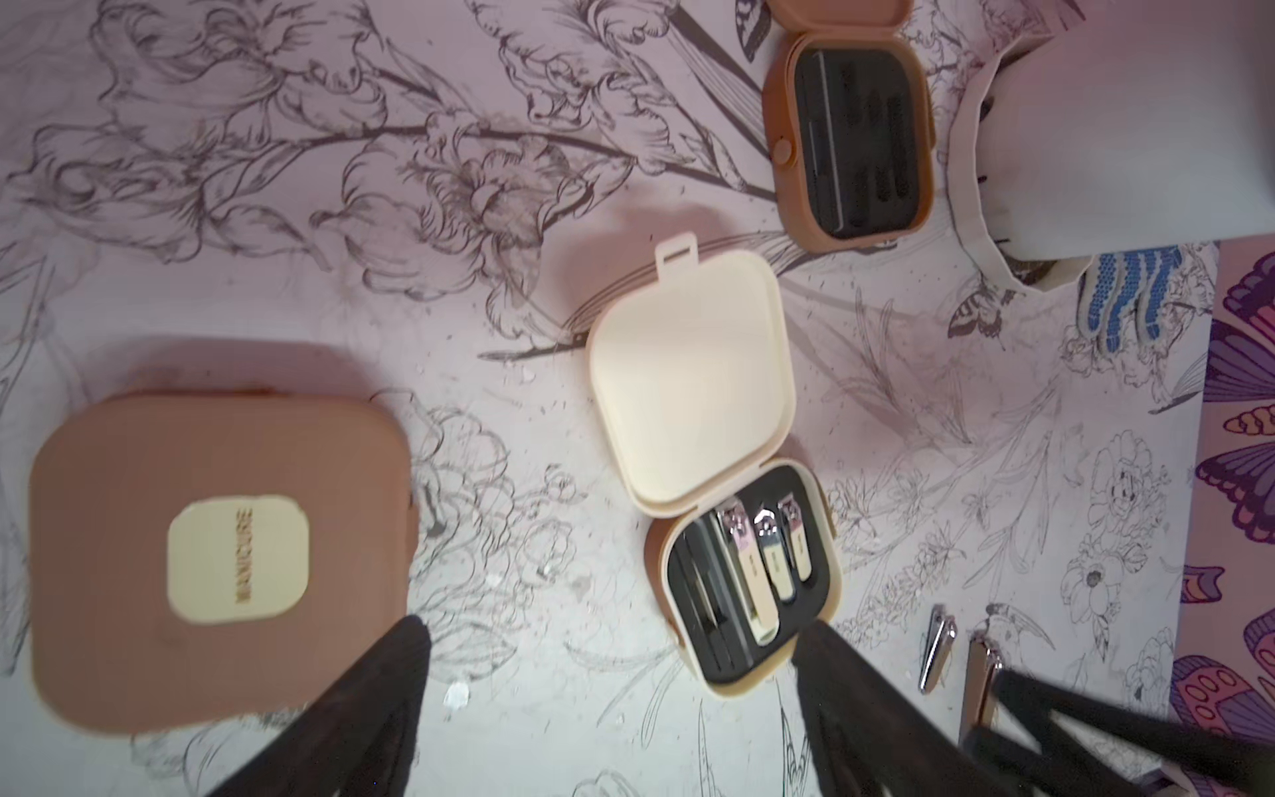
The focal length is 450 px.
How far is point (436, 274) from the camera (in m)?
0.20
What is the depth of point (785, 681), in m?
0.28
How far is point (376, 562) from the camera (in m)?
0.17
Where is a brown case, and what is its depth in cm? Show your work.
Position in the image: (135, 671)
Edge pixels: (221, 394), (225, 716)
Apparent span = √((225 − 221)² + (716 − 394)²) = 322 px
Actual span ≈ 10.6 cm
Depth = focal length × actual span ÷ apparent span = 450 × 10.6 ÷ 322 = 14.8 cm
